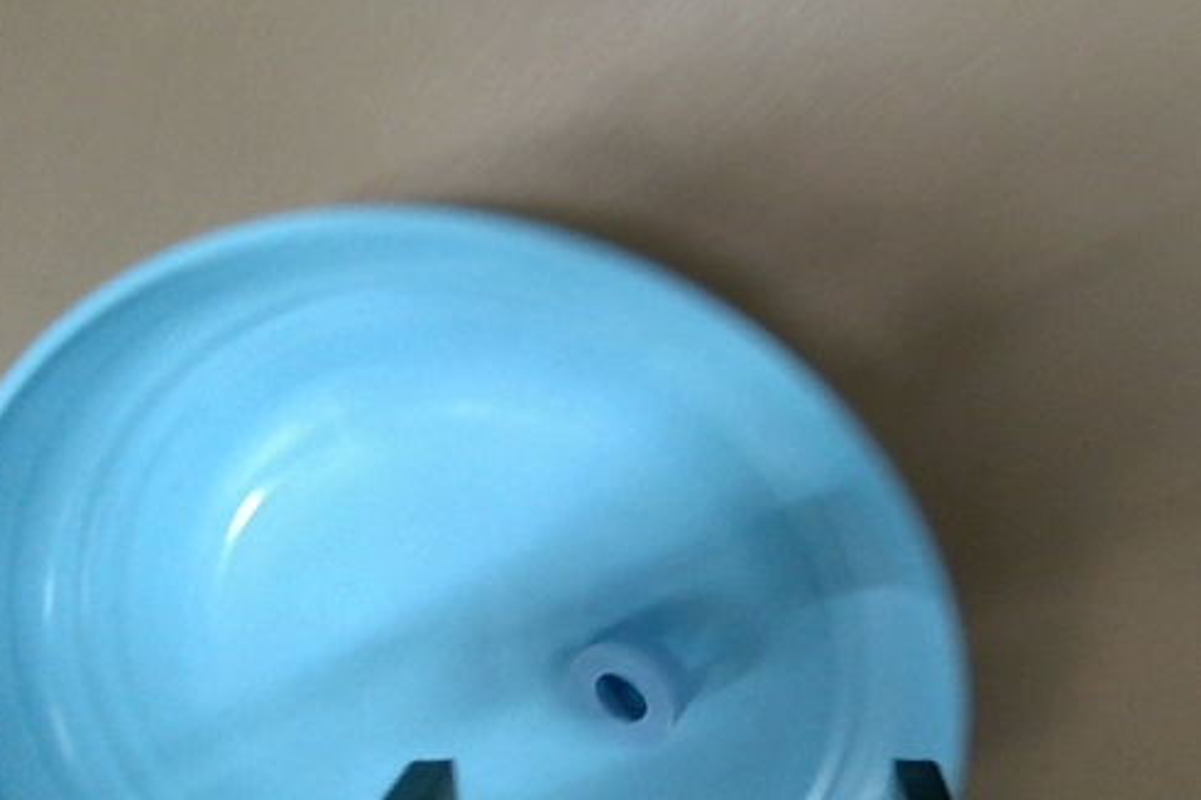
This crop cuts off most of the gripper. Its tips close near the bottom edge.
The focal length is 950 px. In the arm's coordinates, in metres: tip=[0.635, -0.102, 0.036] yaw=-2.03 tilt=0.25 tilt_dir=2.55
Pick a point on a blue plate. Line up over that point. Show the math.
Blue plate: pixel (162, 453)
Spot straight below the gripper: (689, 687)
Gap right in the image: about -0.099 m
Gap up in the image: about 0.053 m
Image right, in the arm's axes = (cos(yaw), sin(yaw)) = (cos(-2.03), sin(-2.03)) = (-0.443, -0.896)
Image up, in the arm's axes = (-sin(yaw), cos(yaw)) = (0.896, -0.443)
Move = gap right * image right + gap up * image up = -0.099 * (-0.443, -0.896) + 0.053 * (0.896, -0.443) = (0.091, 0.065) m
New position = tip + move = (0.635, -0.102) + (0.091, 0.065) = (0.726, -0.037) m
Distance to move = sqrt(0.091^2 + 0.065^2) = 0.112 m
Lined up before the move (within 0.02 m)? 0.112 >= 0.02, so no
